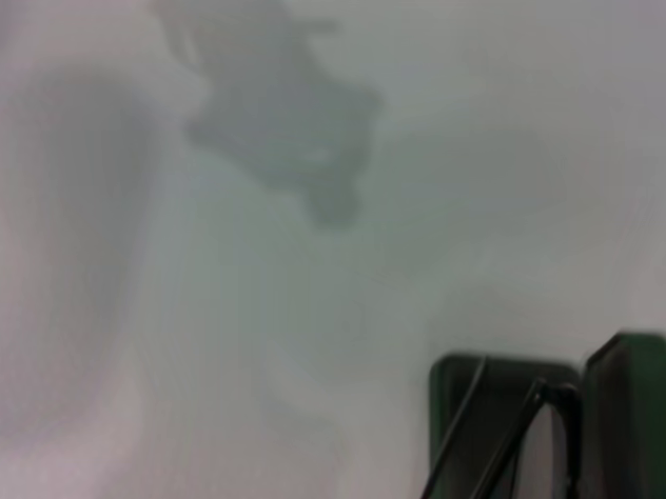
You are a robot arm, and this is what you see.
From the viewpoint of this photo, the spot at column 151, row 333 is 0.274 metres away.
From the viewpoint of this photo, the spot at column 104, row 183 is 0.292 metres away.
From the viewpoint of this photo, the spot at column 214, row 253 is 0.288 metres away.
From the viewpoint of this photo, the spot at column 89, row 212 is 0.289 metres away.
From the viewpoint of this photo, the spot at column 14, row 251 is 0.281 metres away.
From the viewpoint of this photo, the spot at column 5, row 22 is 0.317 metres away.
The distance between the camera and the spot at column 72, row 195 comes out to 0.290 metres.
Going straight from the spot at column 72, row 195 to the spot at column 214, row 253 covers 0.069 metres.
